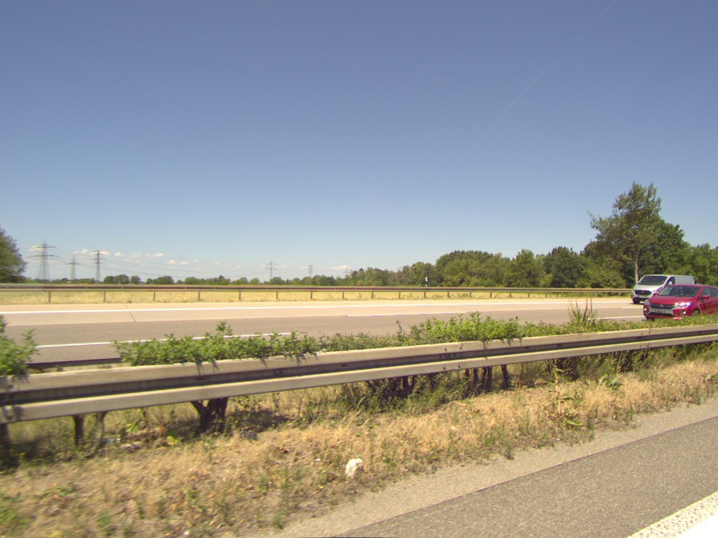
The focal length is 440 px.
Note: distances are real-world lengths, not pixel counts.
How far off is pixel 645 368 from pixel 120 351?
6.99 m

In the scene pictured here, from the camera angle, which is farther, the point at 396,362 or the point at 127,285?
the point at 127,285

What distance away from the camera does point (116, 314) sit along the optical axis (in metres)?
13.6

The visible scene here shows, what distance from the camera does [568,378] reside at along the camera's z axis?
590cm

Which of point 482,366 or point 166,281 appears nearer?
point 482,366

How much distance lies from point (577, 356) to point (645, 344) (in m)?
1.88

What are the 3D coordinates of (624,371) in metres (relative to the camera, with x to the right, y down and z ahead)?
(3.48, 1.29, 5.83)

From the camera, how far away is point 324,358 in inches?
159

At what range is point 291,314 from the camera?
1469 cm

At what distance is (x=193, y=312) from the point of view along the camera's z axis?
48.1ft

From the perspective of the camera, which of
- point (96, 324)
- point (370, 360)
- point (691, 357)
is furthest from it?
point (96, 324)

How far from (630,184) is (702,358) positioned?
43964mm

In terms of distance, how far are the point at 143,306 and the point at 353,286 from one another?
39.2 ft

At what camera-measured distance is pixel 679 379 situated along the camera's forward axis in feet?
20.7

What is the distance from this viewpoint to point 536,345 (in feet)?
19.0

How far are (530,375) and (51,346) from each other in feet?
27.6

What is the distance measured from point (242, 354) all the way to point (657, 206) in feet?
173

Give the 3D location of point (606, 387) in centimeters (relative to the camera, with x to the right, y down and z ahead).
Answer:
(301, 139, 543)

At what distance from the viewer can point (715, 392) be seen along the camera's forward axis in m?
5.88

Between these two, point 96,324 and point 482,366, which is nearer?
point 482,366

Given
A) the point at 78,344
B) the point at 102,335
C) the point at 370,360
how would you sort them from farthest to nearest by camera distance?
the point at 102,335 → the point at 78,344 → the point at 370,360

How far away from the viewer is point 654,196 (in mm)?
45079

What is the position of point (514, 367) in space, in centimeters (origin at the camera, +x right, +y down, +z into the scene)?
(244, 150, 699)
